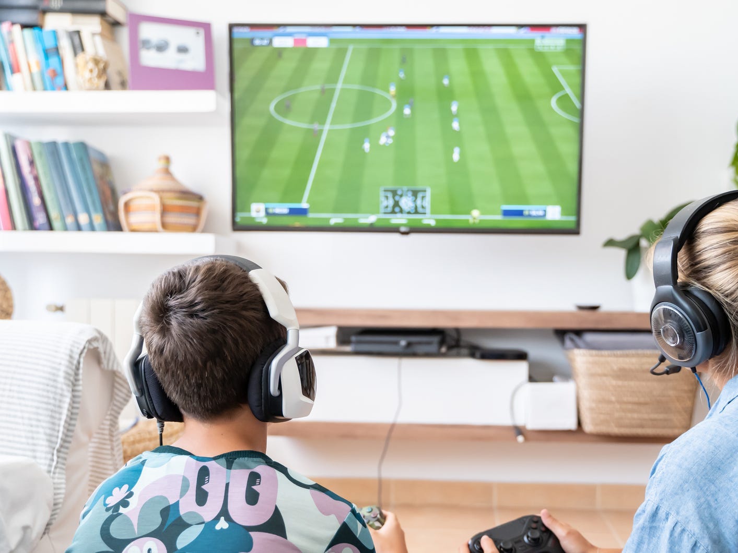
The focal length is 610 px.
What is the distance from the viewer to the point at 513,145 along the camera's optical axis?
2148 mm

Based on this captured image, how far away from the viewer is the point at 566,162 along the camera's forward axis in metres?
2.13

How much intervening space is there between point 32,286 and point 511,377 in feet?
6.33

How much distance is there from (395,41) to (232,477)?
5.88ft

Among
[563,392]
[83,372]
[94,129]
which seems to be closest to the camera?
[83,372]

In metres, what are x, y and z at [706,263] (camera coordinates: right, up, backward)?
(0.43, 0.02, -0.74)

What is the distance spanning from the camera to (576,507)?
7.66 ft

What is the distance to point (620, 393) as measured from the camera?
1.98 meters

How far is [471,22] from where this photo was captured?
228 centimetres

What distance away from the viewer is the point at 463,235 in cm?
237

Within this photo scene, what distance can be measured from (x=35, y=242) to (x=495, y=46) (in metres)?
1.75

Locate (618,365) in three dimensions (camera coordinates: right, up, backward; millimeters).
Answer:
(828, -296, -1965)

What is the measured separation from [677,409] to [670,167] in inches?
36.4

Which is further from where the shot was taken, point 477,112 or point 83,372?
point 477,112

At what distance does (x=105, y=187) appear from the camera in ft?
7.68

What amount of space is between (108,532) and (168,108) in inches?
68.4

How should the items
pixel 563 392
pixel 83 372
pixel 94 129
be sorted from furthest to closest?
pixel 94 129 → pixel 563 392 → pixel 83 372

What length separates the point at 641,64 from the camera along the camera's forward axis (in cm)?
226

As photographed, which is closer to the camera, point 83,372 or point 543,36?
point 83,372

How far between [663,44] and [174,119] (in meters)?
1.87

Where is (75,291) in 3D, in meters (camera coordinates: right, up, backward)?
(-1.17, -0.06, -2.54)

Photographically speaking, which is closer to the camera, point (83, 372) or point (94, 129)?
point (83, 372)

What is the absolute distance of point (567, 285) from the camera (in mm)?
2340
